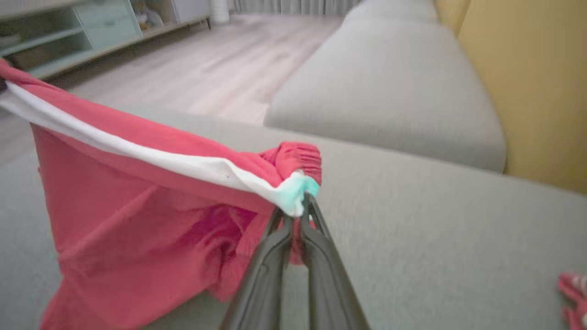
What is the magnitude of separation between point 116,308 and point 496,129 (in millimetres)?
672

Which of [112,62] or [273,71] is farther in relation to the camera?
[112,62]

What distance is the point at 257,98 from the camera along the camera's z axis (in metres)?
1.335

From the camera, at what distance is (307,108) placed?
21.16 inches

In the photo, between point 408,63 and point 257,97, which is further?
point 257,97

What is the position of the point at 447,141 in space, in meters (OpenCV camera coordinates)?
(0.312, -0.085, 0.457)

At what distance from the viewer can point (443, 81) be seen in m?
0.588

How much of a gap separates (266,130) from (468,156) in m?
0.412

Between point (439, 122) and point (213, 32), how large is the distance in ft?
9.432

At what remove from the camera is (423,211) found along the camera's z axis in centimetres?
26.8

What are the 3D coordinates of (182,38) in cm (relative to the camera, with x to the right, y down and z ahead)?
(-120.2, -156.4, 239.7)

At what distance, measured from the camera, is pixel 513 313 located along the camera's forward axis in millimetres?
189

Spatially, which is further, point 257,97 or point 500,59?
point 257,97

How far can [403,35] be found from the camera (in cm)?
88.9

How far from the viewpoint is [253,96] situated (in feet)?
4.472

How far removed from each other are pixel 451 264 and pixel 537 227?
139mm

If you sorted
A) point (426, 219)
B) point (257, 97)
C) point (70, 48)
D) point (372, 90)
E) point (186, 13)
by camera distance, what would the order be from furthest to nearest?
point (186, 13) → point (70, 48) → point (257, 97) → point (372, 90) → point (426, 219)

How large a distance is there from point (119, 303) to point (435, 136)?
0.548m

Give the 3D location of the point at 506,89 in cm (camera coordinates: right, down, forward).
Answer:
(53.6, -23.9, 55.1)

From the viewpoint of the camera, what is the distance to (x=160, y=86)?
59.71 inches

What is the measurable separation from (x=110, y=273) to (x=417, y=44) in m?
1.042

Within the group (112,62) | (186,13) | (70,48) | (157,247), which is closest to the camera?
(157,247)

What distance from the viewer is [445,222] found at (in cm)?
25.8
